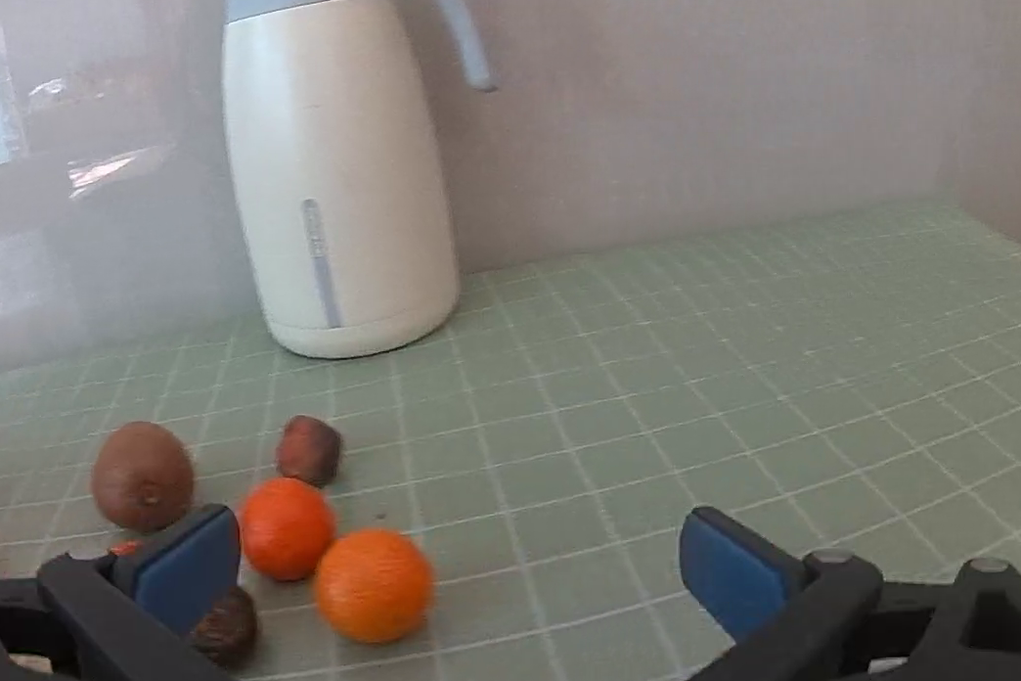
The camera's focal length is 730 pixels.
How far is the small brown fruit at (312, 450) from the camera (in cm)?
31.8
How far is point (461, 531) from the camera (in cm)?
28.0
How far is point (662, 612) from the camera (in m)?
0.226
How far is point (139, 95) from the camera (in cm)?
46.4
